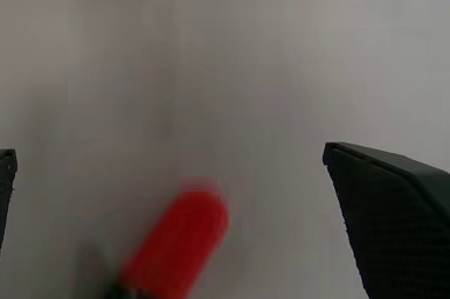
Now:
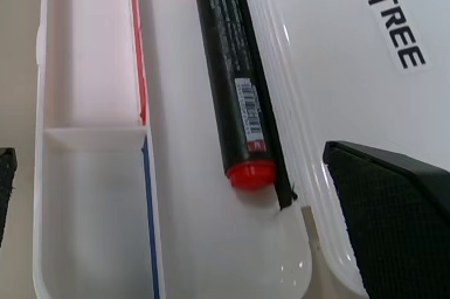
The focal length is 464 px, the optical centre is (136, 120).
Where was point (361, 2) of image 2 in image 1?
out of view
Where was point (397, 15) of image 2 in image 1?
out of view
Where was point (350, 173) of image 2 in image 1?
on the gripper
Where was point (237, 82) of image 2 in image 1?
out of view
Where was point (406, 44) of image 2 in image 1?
out of view
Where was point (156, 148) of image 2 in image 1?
out of view
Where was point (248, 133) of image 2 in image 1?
out of view
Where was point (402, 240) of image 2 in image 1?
on the gripper
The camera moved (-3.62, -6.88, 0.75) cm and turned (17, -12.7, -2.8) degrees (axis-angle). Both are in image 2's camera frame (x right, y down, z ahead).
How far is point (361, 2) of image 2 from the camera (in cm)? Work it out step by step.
In image 1: out of view, so can't triangulate
Depth by eye ~ 15.4 cm
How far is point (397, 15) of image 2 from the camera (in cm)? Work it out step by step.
In image 1: out of view, so can't triangulate
Depth by eye ~ 14.3 cm
